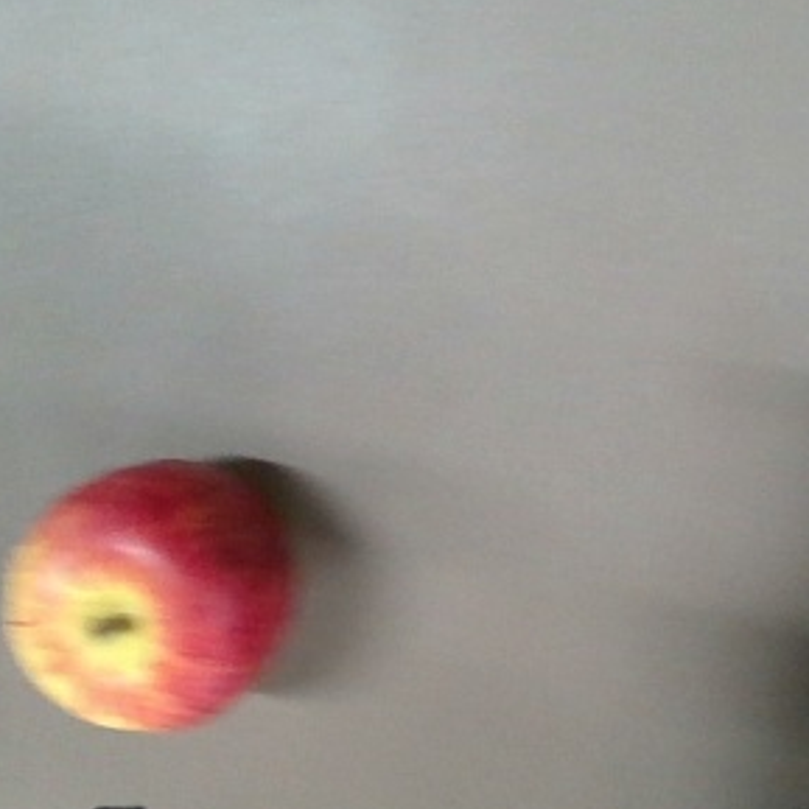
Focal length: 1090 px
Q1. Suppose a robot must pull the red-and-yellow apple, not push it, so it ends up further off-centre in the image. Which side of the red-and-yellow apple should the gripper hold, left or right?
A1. left

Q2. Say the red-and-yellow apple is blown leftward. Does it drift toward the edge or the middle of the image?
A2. the edge

